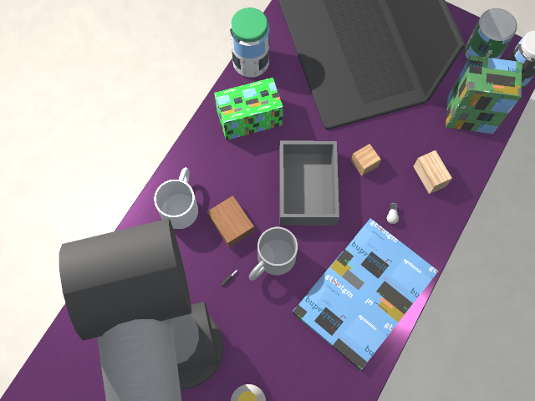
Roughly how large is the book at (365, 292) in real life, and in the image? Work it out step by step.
Real span ≈ 23.3 cm
Opposite edges: (326, 340), (405, 245)
Span in the image = √((405 − 326)² + (340 − 245)²) = 124 px
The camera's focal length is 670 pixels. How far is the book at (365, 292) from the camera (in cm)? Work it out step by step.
Distance = focal length × real span / span in the image = 670 × 23.3 / 124 = 125.9 cm
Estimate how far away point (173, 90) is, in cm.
244.4
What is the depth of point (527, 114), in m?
2.416
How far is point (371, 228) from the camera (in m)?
1.275
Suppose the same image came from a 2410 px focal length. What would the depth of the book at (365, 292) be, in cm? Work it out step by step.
Distance = focal length × real span / span in the image = 2410 × 23.3 / 124 = 452.8 cm
